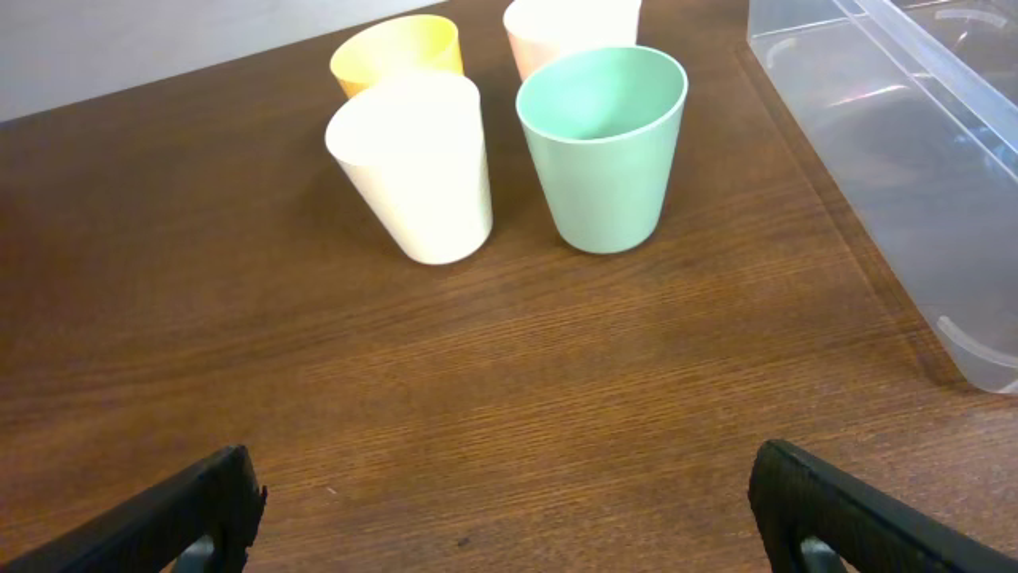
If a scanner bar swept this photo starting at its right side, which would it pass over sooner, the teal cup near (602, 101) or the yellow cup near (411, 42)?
The teal cup

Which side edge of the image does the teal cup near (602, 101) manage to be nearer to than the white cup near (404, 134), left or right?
Right

